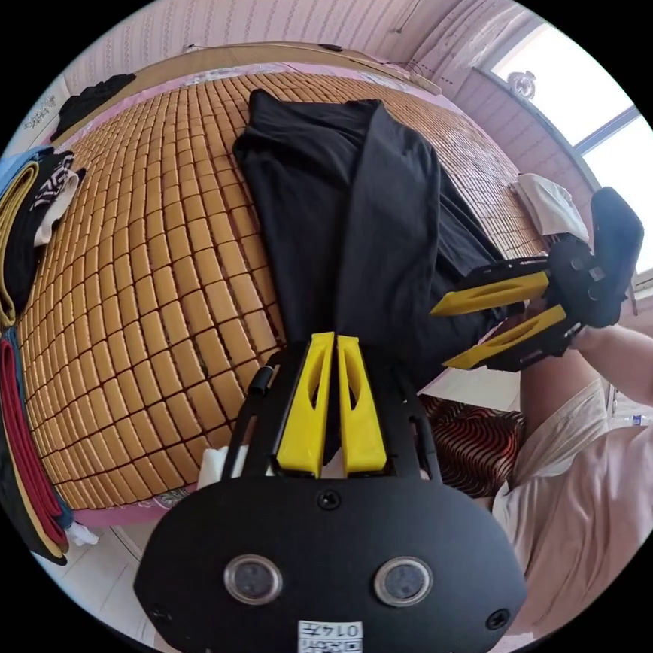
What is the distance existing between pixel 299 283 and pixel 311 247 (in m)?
0.049

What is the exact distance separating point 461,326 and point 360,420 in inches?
11.06

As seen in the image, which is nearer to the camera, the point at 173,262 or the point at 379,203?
the point at 173,262

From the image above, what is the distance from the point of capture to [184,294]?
20.0 cm

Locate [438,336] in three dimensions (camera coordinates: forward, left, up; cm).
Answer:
(26.3, -15.3, -1.3)

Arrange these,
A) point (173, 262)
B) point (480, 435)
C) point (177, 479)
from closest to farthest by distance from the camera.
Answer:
point (177, 479) < point (173, 262) < point (480, 435)

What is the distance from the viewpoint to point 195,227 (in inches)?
8.49

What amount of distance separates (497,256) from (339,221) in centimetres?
33.8

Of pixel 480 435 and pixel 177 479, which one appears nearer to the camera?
pixel 177 479

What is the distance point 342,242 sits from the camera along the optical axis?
0.251 metres

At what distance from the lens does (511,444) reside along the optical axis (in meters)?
0.282

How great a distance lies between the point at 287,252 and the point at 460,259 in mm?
278

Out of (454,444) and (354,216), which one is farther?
(454,444)

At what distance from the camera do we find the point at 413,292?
0.264 meters

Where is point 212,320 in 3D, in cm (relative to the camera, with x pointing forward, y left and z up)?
(20.3, 11.9, 0.7)

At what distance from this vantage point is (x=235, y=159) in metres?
0.252

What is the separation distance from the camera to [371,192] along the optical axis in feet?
0.897

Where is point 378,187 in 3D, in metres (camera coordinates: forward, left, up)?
(0.279, -0.078, 0.215)

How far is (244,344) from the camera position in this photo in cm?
20.7

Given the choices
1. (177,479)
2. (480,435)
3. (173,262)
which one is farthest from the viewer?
(480,435)

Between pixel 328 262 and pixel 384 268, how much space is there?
7.4 centimetres

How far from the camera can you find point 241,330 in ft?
0.686

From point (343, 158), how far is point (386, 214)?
0.119 meters
